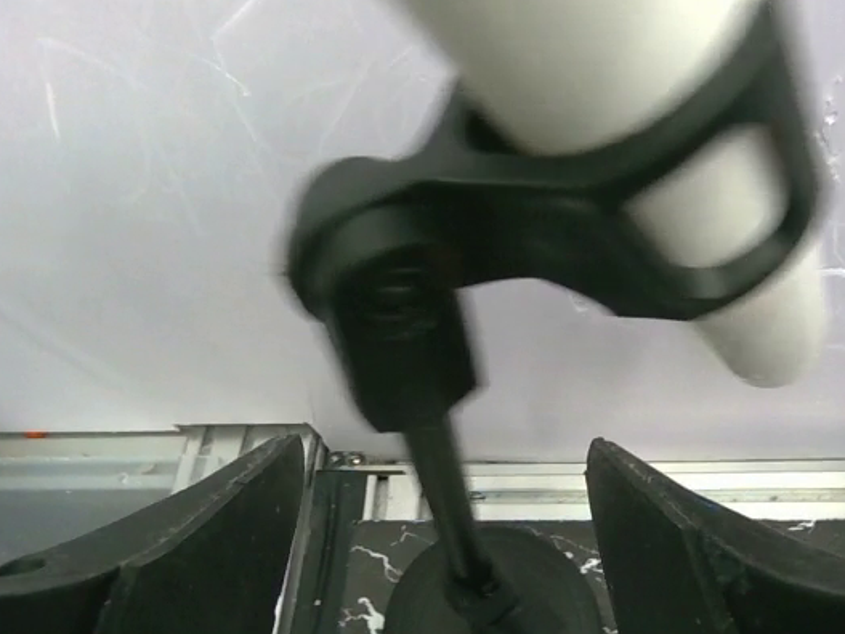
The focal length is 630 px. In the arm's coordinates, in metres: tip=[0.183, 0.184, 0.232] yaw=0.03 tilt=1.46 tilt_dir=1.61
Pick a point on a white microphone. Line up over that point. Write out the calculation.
White microphone: at (571, 69)
Spot straight below the gripper: (443, 455)
Offset right in the image ≈ 0.025 m
Offset up in the image ≈ -0.009 m, ignoring height (the point only appears above the landing spot because of the viewpoint)
Image right, in the arm's axes = (cos(yaw), sin(yaw)) = (cos(0.03), sin(0.03)) = (1.000, 0.030)
Image up, in the arm's axes = (-sin(yaw), cos(yaw)) = (-0.030, 1.000)
Move = offset right * image right + offset up * image up = 0.025 * (1.000, 0.030) + (-0.009) * (-0.030, 1.000) = (0.025, -0.008) m
Goal = tip + move = (0.183, 0.184) + (0.025, -0.008) = (0.208, 0.176) m
Distance to move = sqrt(0.025^2 + (-0.008)^2) = 0.026 m
Already lined up (within 0.02 m)? 0.026 >= 0.02, so no
